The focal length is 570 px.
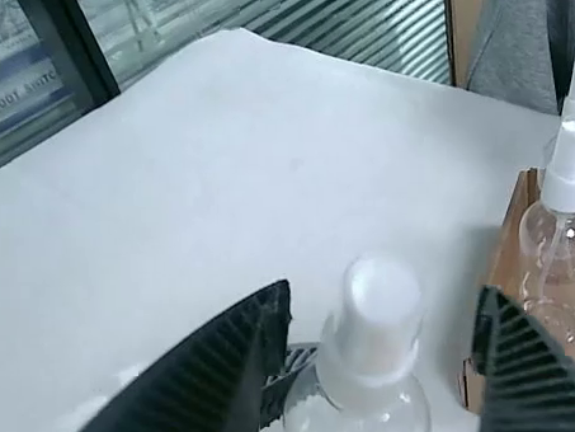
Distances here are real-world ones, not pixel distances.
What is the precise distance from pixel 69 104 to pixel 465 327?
1.831 ft

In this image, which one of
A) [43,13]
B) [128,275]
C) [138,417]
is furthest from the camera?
[43,13]

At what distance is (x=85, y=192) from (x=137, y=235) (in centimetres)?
9.4

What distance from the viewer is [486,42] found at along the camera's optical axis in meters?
0.49

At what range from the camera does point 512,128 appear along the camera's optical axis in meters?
0.48

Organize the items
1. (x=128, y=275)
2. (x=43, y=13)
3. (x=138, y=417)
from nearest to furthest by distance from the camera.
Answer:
(x=138, y=417) < (x=128, y=275) < (x=43, y=13)

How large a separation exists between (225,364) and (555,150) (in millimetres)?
239

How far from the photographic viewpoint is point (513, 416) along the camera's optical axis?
0.08m

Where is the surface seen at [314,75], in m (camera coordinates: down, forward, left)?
(-0.151, 0.614, -0.029)

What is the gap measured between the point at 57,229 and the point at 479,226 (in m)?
0.35

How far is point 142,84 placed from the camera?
0.68m

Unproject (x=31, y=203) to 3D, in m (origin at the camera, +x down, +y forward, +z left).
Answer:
(-0.011, 0.551, 0.235)

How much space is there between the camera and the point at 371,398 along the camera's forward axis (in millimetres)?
143

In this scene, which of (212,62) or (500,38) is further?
(212,62)

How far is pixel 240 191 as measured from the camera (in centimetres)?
50.1

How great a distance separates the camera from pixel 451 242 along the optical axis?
410mm

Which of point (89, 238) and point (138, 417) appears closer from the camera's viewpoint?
point (138, 417)

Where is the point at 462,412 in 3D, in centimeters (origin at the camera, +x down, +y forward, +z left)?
(11.0, 31.5, -9.8)

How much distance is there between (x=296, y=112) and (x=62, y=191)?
0.763 feet

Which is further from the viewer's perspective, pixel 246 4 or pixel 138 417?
pixel 246 4

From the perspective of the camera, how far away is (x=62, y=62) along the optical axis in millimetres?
700

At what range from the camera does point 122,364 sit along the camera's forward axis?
39.5cm

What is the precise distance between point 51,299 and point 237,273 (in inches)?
5.74
